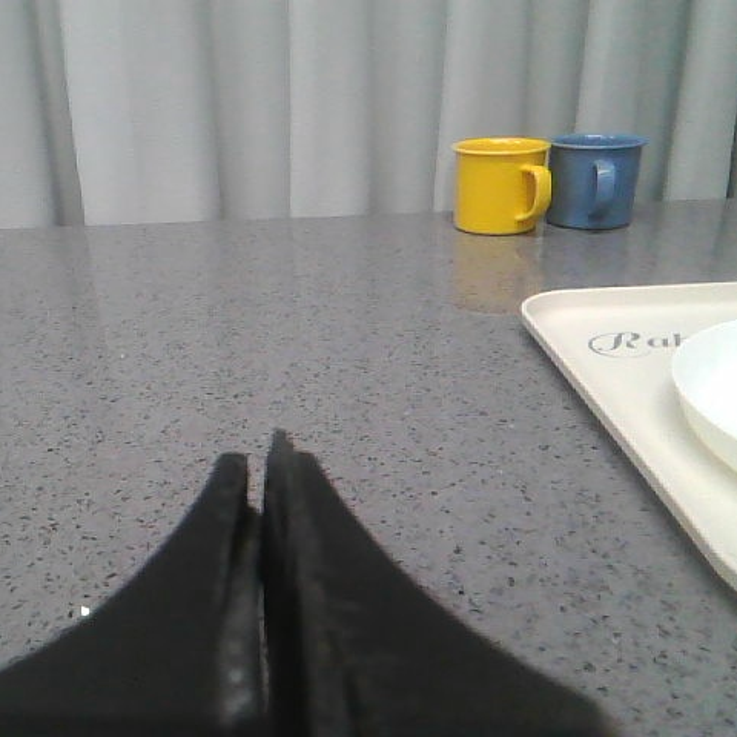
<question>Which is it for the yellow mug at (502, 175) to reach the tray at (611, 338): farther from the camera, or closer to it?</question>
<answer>closer</answer>
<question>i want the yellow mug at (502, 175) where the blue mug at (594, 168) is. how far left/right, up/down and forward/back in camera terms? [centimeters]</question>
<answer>6.9 to the right, 0.5 up, 0.4 back</answer>
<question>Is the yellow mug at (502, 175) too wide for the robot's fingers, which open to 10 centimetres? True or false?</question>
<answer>false</answer>
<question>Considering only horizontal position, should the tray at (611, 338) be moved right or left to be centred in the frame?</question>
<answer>left</answer>
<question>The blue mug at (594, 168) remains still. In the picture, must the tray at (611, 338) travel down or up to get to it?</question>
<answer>up</answer>
